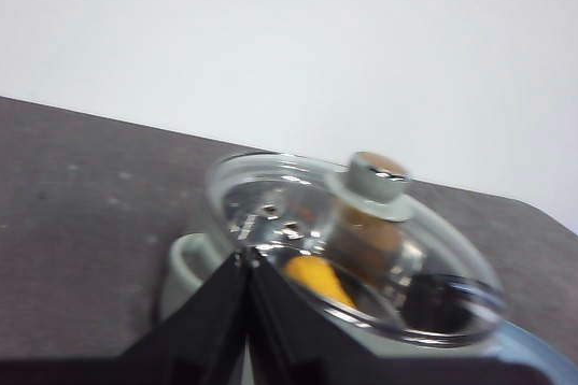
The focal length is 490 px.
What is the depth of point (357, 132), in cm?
96.0
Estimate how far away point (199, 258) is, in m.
0.327
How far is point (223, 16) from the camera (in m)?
0.783
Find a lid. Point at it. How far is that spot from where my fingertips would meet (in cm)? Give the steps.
Where the fingertips would meet: pixel (245, 263), depth ~ 13.3 cm
Lid: pixel (404, 283), depth ~ 44.7 cm
Ahead = object depth - fingertip depth = 44.7 - 13.3 = 31.4 cm
Right of the fingertips ~ 14.4 cm
Down from the fingertips ~ 8.1 cm
Straight-line distance = sqrt(ahead**2 + right**2 + down**2) = sqrt(31.4**2 + 14.4**2 + 8.1**2) = 35.5 cm
